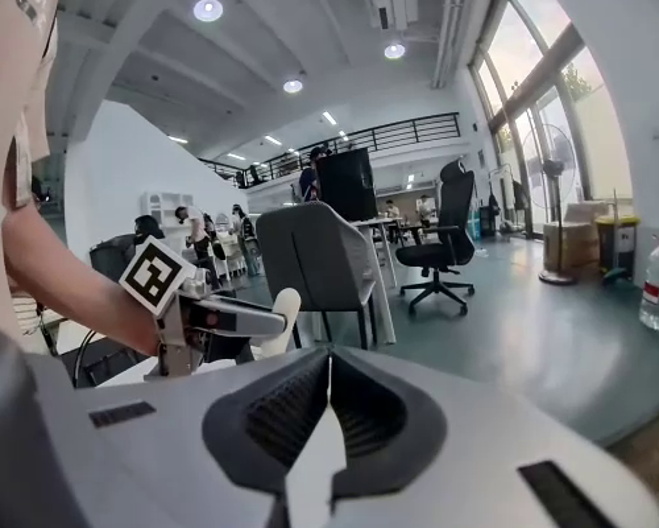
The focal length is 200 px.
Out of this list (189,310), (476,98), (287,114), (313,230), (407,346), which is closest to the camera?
(189,310)

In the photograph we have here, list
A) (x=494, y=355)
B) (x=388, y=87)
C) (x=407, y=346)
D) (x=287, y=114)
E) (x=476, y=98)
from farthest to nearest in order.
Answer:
(x=287, y=114)
(x=388, y=87)
(x=476, y=98)
(x=407, y=346)
(x=494, y=355)

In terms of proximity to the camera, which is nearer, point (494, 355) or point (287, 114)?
point (494, 355)

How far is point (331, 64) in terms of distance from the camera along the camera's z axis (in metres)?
4.064

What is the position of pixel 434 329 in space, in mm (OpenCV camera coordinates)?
(672, 429, 1173)

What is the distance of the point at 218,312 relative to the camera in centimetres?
19.6

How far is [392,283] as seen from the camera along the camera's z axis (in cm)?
206.6

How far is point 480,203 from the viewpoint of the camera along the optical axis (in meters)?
3.928

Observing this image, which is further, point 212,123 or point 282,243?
point 212,123

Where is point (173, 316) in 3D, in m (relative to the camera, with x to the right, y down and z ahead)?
(-0.162, 0.057, 0.175)

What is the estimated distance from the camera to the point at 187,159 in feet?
10.907

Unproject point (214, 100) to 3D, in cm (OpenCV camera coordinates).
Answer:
(-371.8, -510.3, 462.0)

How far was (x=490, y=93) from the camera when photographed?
2.528 m

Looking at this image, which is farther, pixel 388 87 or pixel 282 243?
pixel 388 87

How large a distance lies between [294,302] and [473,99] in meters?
5.645

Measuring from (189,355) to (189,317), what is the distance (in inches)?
1.91

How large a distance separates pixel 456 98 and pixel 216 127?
8.034 meters

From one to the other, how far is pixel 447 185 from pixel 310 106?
5.781m

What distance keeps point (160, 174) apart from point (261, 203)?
417.8 centimetres

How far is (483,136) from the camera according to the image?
3.165 m

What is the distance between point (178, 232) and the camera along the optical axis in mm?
3147

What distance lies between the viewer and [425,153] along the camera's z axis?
4.475 meters

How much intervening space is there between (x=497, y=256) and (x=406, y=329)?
2.155 meters
